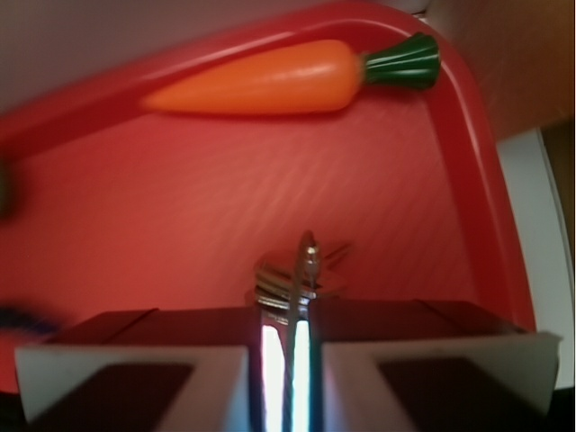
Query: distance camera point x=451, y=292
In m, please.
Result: Roughly 0.139 m.
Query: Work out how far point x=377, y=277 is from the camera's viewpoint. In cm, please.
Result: Roughly 14.0 cm.
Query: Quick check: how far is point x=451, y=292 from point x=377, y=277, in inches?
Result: Roughly 1.5 in.
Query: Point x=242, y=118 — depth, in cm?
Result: Roughly 13.7 cm.
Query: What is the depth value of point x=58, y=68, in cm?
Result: Roughly 11.5 cm.
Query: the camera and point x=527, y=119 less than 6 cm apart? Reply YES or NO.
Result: NO.
